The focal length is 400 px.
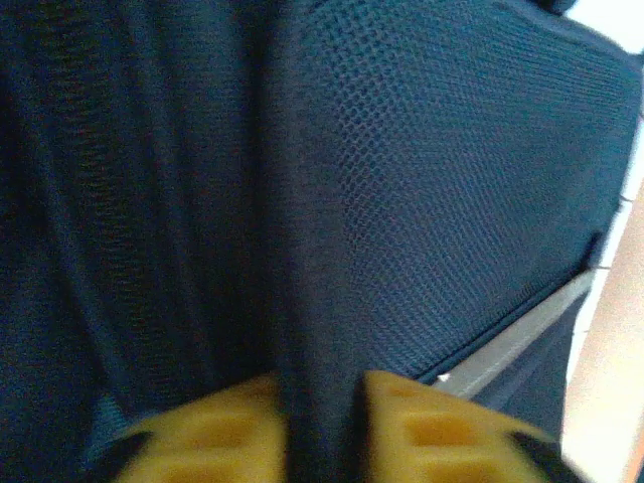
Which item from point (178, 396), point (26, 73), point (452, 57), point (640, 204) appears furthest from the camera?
point (640, 204)

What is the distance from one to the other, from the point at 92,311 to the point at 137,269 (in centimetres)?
1.3

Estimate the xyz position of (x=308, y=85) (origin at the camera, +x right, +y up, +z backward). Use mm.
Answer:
(-2, 32, -79)

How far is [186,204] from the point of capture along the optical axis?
0.251ft

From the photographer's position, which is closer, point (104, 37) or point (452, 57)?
point (104, 37)

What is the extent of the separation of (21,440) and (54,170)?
5.5 cm

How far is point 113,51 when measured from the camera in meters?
0.067

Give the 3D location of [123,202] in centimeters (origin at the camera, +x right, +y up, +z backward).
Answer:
(-3.7, 0.8, -7.5)

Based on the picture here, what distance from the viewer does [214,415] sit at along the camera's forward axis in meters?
0.070

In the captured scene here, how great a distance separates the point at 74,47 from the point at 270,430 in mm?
71

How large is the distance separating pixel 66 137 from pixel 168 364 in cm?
4.9

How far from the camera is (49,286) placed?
0.252 feet

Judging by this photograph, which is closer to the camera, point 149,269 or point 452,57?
point 149,269

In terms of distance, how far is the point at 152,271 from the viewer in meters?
0.079

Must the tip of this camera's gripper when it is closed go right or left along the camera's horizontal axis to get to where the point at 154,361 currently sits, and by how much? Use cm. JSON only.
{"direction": "left", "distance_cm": 3.7}

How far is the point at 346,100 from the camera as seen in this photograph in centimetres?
8.9

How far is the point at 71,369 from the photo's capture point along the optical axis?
0.267ft

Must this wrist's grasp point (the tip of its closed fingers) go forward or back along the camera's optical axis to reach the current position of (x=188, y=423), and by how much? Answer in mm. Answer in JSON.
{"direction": "back", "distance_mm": 28}

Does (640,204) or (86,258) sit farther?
(640,204)

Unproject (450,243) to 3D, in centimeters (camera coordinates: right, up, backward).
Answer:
(4.3, 0.0, -13.1)

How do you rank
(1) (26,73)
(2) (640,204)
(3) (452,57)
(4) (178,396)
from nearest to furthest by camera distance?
(1) (26,73) < (4) (178,396) < (3) (452,57) < (2) (640,204)

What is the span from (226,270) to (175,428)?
3.1 centimetres

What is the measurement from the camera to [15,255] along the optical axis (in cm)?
7.5

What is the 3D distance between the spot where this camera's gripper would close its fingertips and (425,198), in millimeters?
61

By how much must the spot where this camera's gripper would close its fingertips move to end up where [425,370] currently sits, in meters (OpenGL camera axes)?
(0.034, -0.009, -0.041)

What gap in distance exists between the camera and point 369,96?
0.308ft

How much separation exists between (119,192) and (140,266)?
0.015 meters
